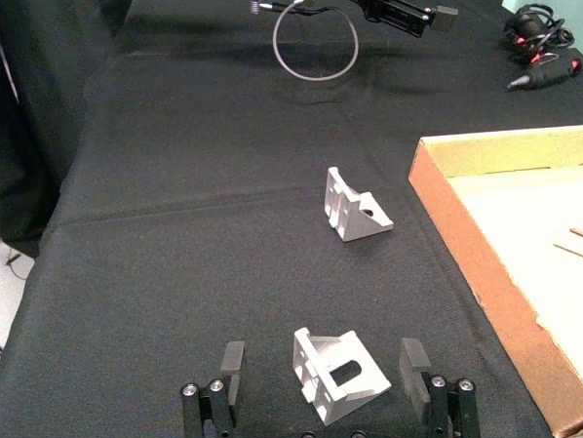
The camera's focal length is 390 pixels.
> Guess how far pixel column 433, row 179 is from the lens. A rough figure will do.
27 cm.
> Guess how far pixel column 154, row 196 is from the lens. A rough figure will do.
29 cm.
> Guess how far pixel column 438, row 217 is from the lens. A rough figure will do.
27 cm.
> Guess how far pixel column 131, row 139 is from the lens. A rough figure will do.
34 cm.
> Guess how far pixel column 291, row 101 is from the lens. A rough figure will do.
39 cm.
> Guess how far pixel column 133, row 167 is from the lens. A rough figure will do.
31 cm.
